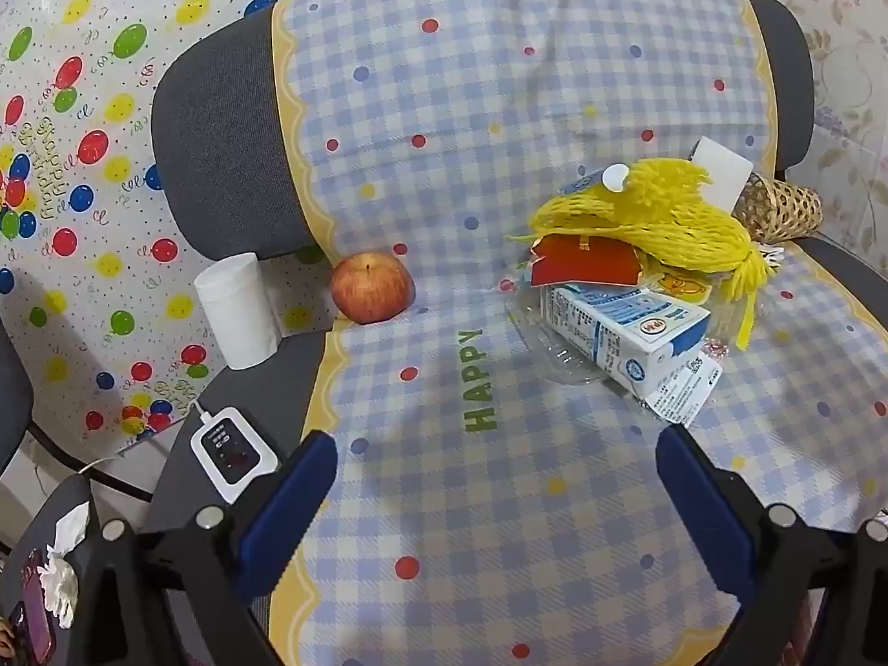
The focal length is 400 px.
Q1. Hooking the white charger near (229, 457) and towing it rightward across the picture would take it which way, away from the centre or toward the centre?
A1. toward the centre

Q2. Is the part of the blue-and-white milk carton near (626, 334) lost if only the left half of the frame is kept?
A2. yes

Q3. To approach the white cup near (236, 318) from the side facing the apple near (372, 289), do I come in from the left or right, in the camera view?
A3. right

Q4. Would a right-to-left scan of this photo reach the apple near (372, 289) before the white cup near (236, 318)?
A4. yes

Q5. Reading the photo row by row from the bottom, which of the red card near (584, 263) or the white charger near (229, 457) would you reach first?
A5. the white charger

